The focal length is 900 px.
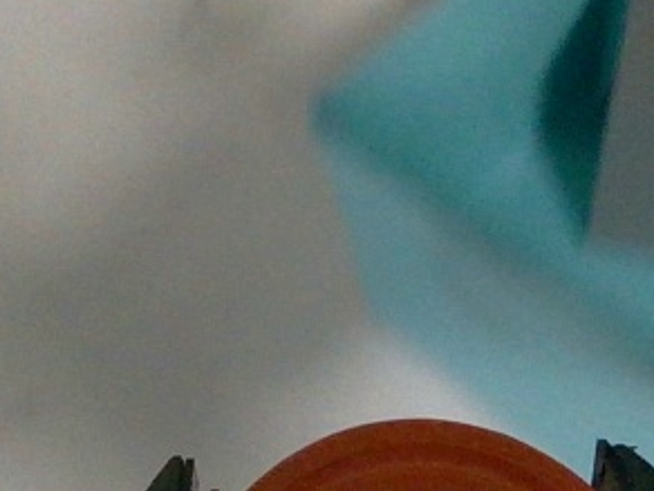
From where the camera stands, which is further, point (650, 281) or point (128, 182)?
point (128, 182)

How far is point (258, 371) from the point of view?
0.297 meters

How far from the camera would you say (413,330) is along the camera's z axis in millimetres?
296

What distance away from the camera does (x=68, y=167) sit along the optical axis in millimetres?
366

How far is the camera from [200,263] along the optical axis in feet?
1.070

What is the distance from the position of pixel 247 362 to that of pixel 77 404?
0.197 ft

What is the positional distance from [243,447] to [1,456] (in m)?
0.082

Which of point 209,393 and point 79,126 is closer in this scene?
point 209,393

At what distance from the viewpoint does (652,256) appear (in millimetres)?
317

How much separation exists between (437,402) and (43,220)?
172mm

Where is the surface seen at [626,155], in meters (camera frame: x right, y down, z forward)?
(0.095, -0.028, 0.289)

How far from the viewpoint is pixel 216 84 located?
387 millimetres

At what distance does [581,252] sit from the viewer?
1.053ft

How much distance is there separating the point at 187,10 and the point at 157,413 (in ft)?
0.682

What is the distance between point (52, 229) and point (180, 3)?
13.7 centimetres

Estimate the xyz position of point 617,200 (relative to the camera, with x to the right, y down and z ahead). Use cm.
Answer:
(9.7, -1.5, 30.4)

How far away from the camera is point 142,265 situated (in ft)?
1.080

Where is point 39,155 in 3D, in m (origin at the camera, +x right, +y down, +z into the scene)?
(-0.122, -0.038, 0.372)

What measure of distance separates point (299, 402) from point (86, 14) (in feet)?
0.772

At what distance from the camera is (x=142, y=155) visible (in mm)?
365
